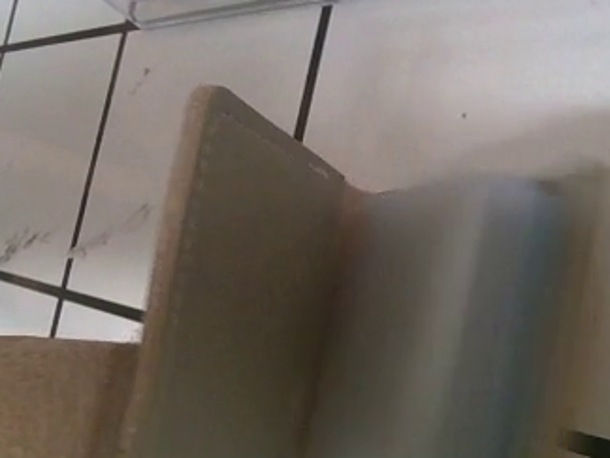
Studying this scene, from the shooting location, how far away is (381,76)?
0.619 feet

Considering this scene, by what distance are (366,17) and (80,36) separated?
146 millimetres

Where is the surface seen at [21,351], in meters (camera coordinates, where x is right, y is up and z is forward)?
(-0.037, -0.016, 0.095)

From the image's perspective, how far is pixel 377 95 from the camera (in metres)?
0.19

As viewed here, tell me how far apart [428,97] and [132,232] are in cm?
11.3

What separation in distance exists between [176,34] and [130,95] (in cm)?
2.7

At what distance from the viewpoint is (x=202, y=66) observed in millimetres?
238

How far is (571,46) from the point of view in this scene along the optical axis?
15.6 centimetres

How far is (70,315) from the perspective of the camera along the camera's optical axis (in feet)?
0.85

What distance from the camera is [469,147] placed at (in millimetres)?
167

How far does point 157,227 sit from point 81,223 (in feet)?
0.15

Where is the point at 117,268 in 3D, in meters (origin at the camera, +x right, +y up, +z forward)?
(-0.062, -0.013, 0.245)

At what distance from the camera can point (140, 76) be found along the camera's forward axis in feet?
0.86

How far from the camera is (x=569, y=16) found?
0.16 m

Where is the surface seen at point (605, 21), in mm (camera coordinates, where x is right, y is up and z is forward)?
(61, 42, 153)

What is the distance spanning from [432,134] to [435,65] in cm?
1.7

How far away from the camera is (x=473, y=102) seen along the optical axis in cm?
16.9

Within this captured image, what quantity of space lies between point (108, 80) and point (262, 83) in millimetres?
84
